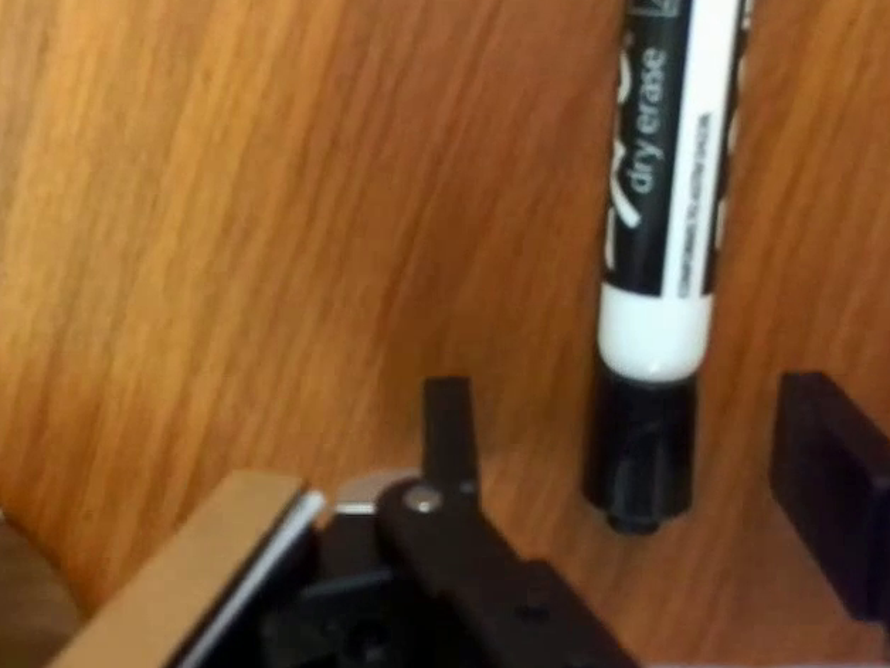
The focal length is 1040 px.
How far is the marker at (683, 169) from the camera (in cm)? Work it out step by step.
Physical size ≈ 1.7 cm
Endpoints: (611, 162), (727, 174)
Size in the image = √((727 − 611)² + (174 − 162)²) = 117 px
Distance from the camera = focal length × physical size / size in the image = 1040 × 1.7 / 117 = 15.1 cm
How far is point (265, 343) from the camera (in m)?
0.17
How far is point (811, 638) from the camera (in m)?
0.19
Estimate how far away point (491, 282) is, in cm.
16.7
